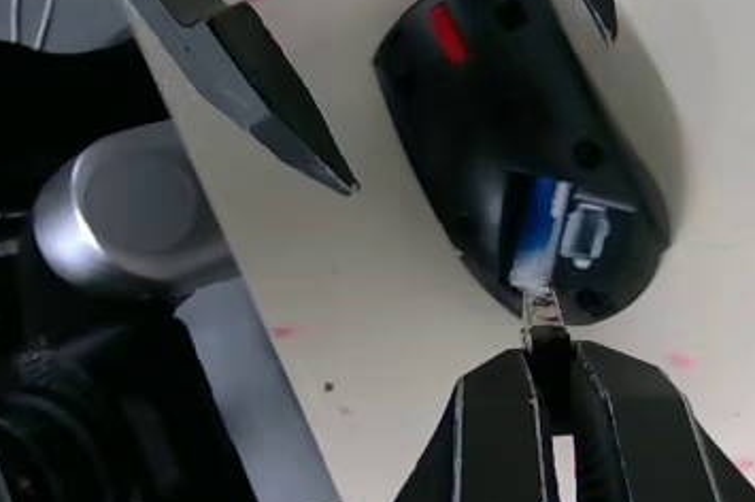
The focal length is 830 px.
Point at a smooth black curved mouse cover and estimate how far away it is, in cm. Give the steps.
Pixel: (541, 192)
Opposite edges: (433, 203), (603, 107)
Size in the image = √((603 - 433)² + (203 - 107)²) = 195 px
Actual size ≈ 5.4 cm
Distance from the camera = focal length · actual size / size in the image = 830 · 5.4 / 195 = 23.0 cm
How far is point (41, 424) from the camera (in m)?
0.37
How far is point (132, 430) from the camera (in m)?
0.39
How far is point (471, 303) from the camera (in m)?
0.26
